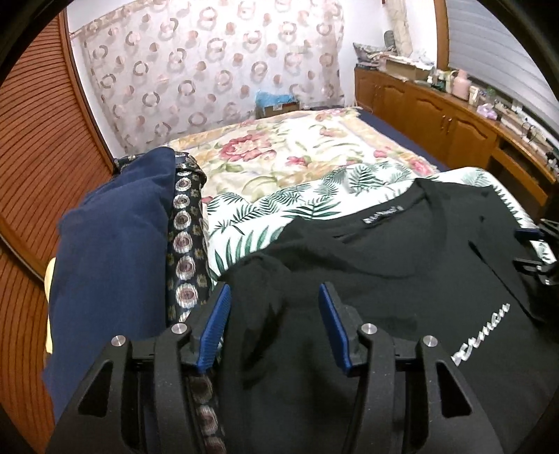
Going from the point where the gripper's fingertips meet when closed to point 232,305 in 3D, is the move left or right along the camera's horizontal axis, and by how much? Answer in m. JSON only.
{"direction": "left", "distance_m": 0.025}

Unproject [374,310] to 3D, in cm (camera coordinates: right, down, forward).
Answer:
(7.9, 6.0, 15.3)

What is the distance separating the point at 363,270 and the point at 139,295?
17.2 centimetres

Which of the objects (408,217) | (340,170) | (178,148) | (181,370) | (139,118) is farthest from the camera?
(139,118)

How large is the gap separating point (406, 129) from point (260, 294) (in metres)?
1.91

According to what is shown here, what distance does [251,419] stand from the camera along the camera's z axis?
10.9cm

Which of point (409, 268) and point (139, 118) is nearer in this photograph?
point (409, 268)

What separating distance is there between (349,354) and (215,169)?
34.90 inches

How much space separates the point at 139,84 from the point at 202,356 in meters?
2.06

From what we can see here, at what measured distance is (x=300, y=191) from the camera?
622 millimetres

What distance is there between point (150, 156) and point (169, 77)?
6.035 feet

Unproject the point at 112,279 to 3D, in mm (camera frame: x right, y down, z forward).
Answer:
(-89, 24, 93)

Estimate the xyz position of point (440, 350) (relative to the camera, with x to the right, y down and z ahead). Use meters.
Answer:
(0.059, 0.041, 0.053)

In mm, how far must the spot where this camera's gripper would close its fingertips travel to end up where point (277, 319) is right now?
34

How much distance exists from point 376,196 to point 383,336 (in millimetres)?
215

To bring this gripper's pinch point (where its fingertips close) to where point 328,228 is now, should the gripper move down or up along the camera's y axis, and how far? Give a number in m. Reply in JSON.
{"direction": "up", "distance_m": 0.042}

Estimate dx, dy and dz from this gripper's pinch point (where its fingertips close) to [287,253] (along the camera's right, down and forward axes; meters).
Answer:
(0.011, -0.019, 0.061)

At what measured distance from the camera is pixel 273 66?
4.871 ft

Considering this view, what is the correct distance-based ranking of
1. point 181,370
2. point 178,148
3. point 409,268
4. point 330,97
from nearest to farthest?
point 181,370
point 409,268
point 178,148
point 330,97

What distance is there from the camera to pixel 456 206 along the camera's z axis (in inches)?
8.40

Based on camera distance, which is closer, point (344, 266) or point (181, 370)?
point (181, 370)

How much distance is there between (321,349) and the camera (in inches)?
5.42

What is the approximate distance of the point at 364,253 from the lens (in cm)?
19.1

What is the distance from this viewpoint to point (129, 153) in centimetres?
160.0

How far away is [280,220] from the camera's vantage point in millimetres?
236

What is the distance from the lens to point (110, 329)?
7.9 centimetres

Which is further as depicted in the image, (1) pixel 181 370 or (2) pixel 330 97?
(2) pixel 330 97
